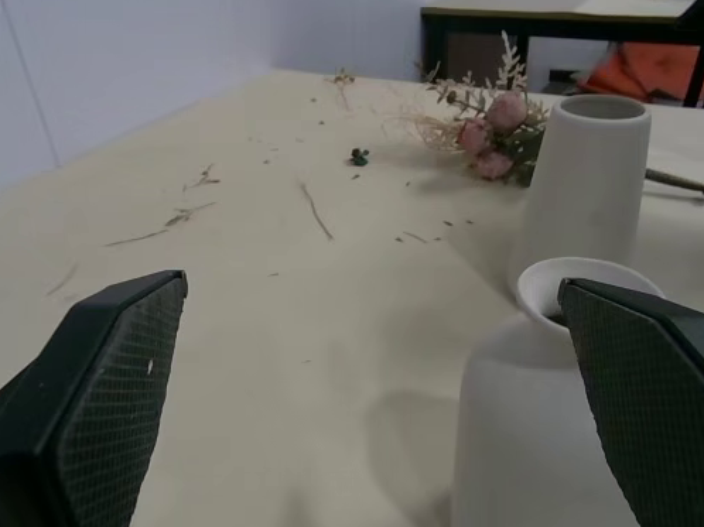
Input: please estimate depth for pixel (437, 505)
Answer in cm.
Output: ~26.7cm
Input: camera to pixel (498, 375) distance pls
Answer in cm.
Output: ~19.1cm
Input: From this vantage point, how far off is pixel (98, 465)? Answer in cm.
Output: ~6.5cm
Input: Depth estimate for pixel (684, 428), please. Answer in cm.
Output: ~7.1cm
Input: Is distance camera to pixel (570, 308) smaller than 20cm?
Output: Yes
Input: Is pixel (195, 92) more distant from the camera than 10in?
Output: Yes
